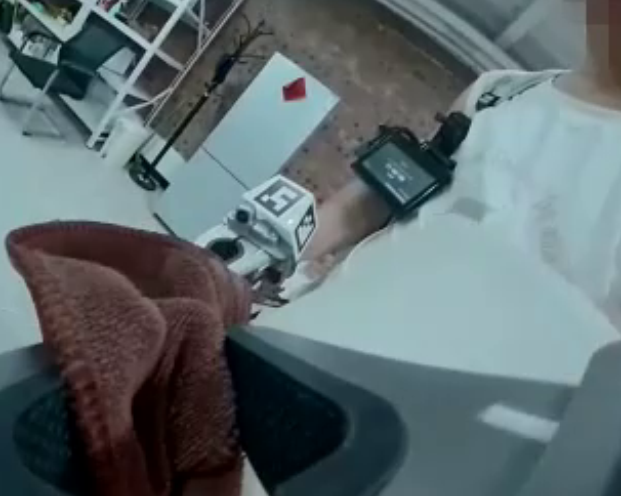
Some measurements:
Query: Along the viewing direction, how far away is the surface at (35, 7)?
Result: 1681 millimeters
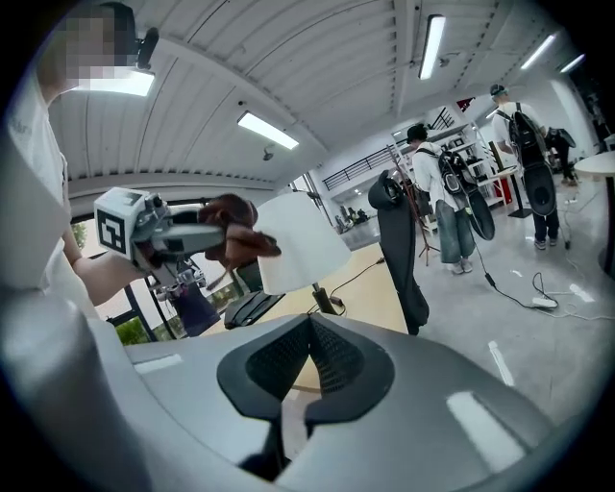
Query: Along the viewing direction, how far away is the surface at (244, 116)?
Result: 1224 millimeters
